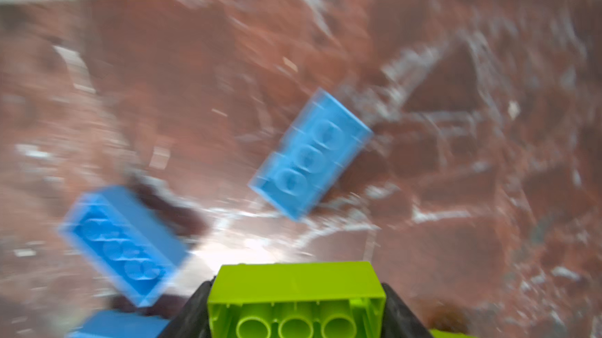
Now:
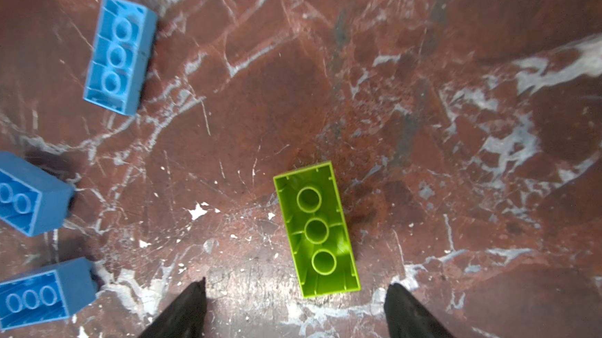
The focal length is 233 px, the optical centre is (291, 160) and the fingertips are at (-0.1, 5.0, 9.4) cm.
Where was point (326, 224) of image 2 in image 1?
out of view
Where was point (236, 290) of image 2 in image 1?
out of view
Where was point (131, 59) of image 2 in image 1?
[326, 168]
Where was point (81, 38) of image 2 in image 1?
[253, 98]
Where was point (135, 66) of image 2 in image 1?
[329, 180]
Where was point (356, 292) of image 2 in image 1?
out of view
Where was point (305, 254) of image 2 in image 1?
out of view
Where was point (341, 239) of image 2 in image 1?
out of view
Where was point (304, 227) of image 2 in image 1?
out of view
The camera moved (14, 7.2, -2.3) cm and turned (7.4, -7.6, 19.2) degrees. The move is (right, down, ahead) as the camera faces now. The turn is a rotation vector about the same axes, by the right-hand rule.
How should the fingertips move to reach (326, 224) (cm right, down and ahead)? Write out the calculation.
In image 1: out of view, so can't triangulate
Estimated depth ~ 12.1 cm
Right of the camera ~ 1.8 cm
Down from the camera ~ 3.1 cm
From the fingertips = (right, down, depth) - fingertips = (1.8, 3.1, 12.1) - (-0.1, 5.0, 9.4) = (1.9, -1.9, 2.7) cm
Would closing now pinch that exact spot? no
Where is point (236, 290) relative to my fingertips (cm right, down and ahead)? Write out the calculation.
In image 1: out of view, so can't triangulate
Estimated depth ~ 15.8 cm
Right of the camera ~ -3.8 cm
Down from the camera ~ 8.2 cm
From the fingertips = (right, down, depth) - fingertips = (-3.8, 8.2, 15.8) - (-0.1, 5.0, 9.4) = (-3.7, 3.2, 6.4) cm
Would closing now pinch that exact spot? no
